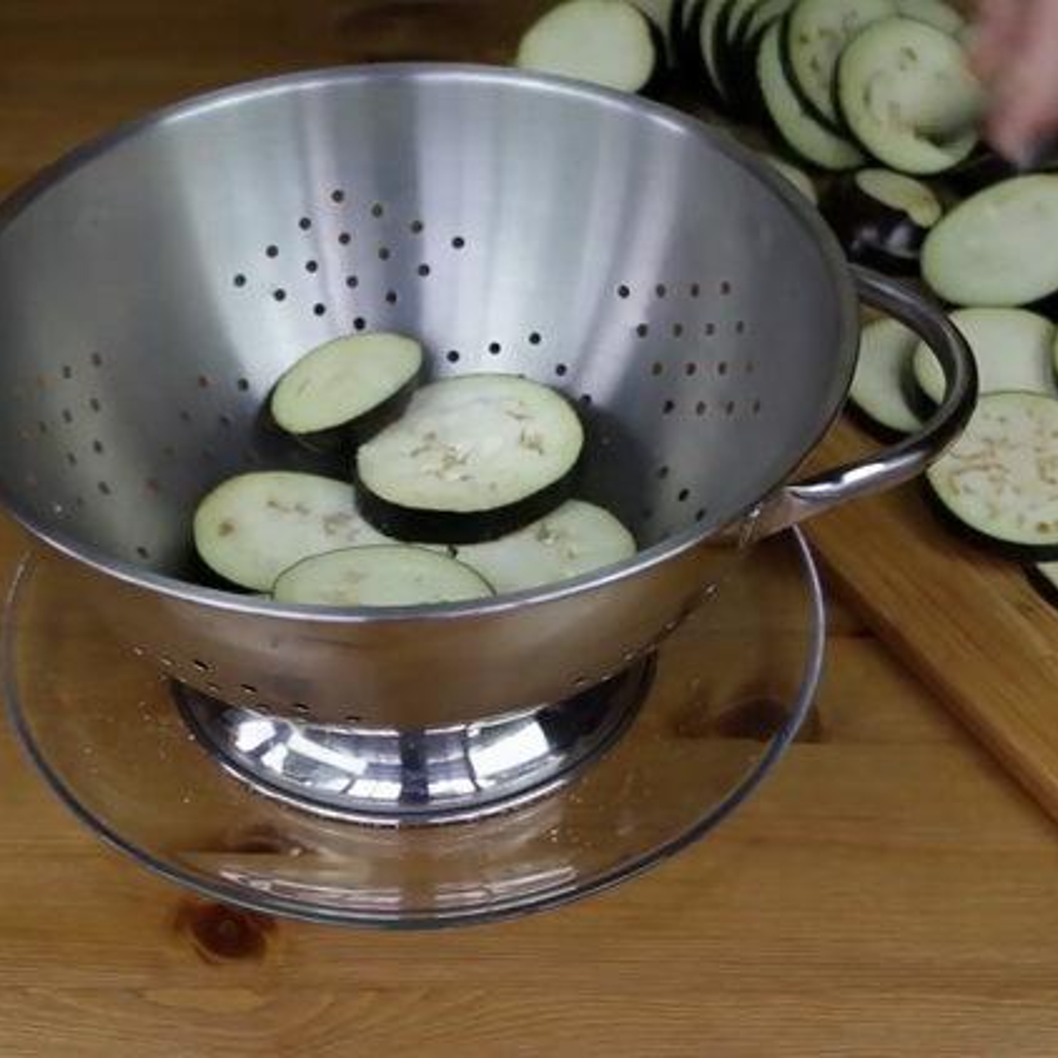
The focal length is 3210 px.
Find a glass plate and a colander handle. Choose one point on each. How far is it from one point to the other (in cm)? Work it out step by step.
Glass plate: at (414, 866), depth ≈ 89.2 cm
Colander handle: at (911, 445), depth ≈ 83.6 cm
Offset in the image plane ≈ 17.4 cm
Depth offset = 89.2 - 83.6 = 5.6 cm
Straight-line distance = √(offset in the image plane² + depth offset²) = √(17.4² + 5.6²) = 18.3 cm
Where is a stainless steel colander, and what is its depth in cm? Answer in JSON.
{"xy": [445, 256], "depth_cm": 103.3}
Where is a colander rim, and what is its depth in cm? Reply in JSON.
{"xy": [339, 78], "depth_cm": 99.2}
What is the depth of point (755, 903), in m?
0.899
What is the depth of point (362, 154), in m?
1.008
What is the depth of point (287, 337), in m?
1.035
